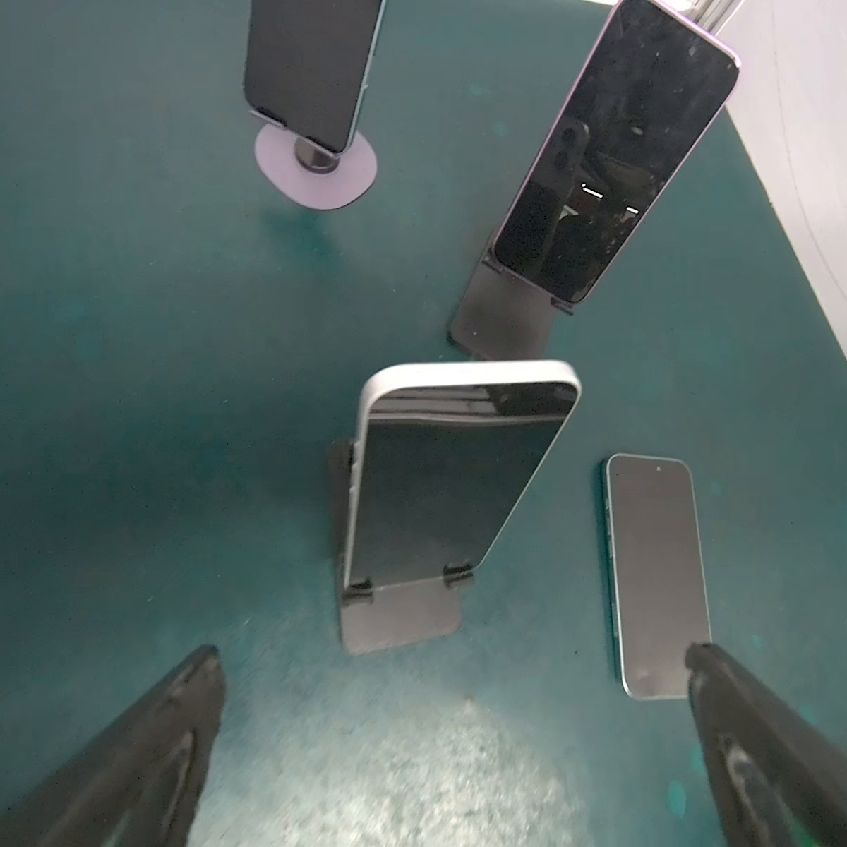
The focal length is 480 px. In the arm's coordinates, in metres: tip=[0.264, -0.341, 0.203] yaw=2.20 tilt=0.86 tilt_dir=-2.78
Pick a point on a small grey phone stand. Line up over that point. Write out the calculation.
Small grey phone stand: at (388, 615)
Spot straight below the gripper: (350, 628)
Gap right in the image ≈ 0.021 m
Gap up in the image ≈ 0.006 m
Image right, in the arm's axes = (cos(yaw), sin(yaw)) = (cos(2.20), sin(2.20)) = (-0.589, 0.808)
Image up, in the arm's axes = (-sin(yaw), cos(yaw)) = (-0.808, -0.589)
Move = gap right × image right + gap up × image up = 0.021 × (-0.589, 0.808) + 0.006 × (-0.808, -0.589) = (-0.017, 0.013) m
New position = tip + move = (0.264, -0.341) + (-0.017, 0.013) = (0.247, -0.328) m
Distance to move = √((-0.017)² + 0.013²) = 0.021 m
Already lined up (within 0.02 m)? 0.021 ≥ 0.02, so no
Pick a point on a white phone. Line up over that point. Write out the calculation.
White phone: at (459, 425)
Spot straight below the gripper: (350, 628)
Gap right in the image ≈ 0.014 m
Gap up in the image ≈ 0.063 m
Image right, in the arm's axes = (cos(yaw), sin(yaw)) = (cos(2.20), sin(2.20)) = (-0.589, 0.808)
Image up, in the arm's axes = (-sin(yaw), cos(yaw)) = (-0.808, -0.589)
Move = gap right × image right + gap up × image up = 0.014 × (-0.589, 0.808) + 0.063 × (-0.808, -0.589) = (-0.059, -0.026) m
New position = tip + move = (0.264, -0.341) + (-0.059, -0.026) = (0.205, -0.367) m
Distance to move = √((-0.059)² + (-0.026)²) = 0.064 m
Already lined up (within 0.02 m)? 0.064 ≥ 0.02, so no
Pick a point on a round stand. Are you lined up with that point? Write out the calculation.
Round stand: at (313, 186)
Spot straight below the gripper: (350, 628)
Gap right in the image ≈ -0.045 m
Gap up in the image ≈ 0.279 m
Image right, in the arm's axes = (cos(yaw), sin(yaw)) = (cos(2.20), sin(2.20)) = (-0.589, 0.808)
Image up, in the arm's axes = (-sin(yaw), cos(yaw)) = (-0.808, -0.589)
Move = gap right × image right + gap up × image up = -0.045 × (-0.589, 0.808) + 0.279 × (-0.808, -0.589) = (-0.199, -0.201) m
New position = tip + move = (0.264, -0.341) + (-0.199, -0.201) = (0.065, -0.542) m
Distance to move = √((-0.199)² + (-0.201)²) = 0.283 m
Lined up (within 0.02 m)? 0.283 ≥ 0.02, so no
